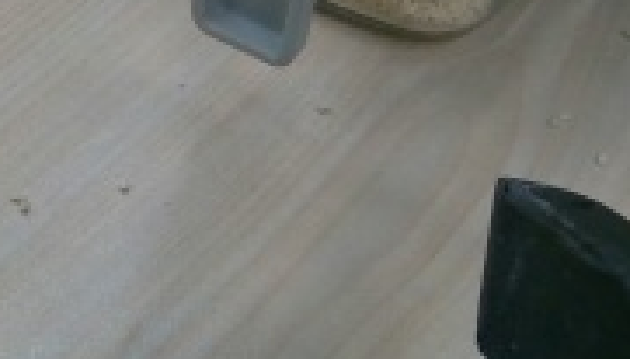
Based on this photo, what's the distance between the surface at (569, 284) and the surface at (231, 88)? ~3.9 in
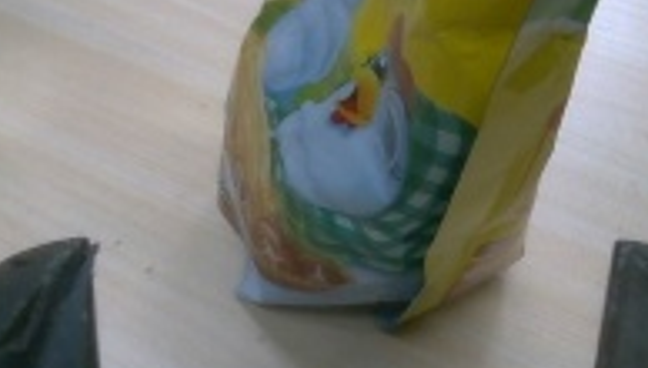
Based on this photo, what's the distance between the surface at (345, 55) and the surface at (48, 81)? ~6.2 in
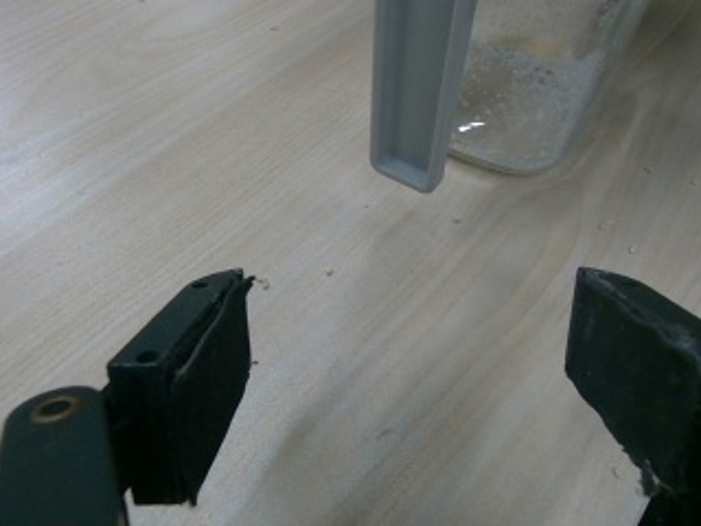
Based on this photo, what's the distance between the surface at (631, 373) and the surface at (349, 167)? ~4.8 in
